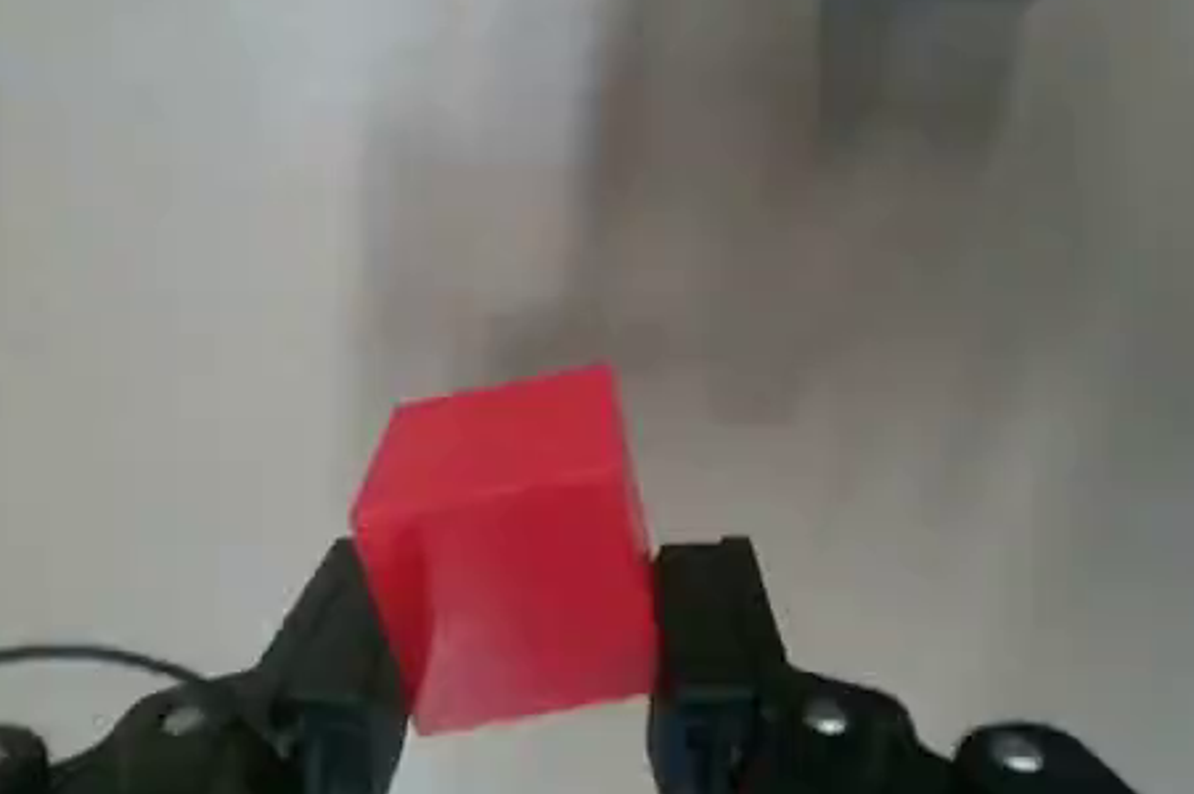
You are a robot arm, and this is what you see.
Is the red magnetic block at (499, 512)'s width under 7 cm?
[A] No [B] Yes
B

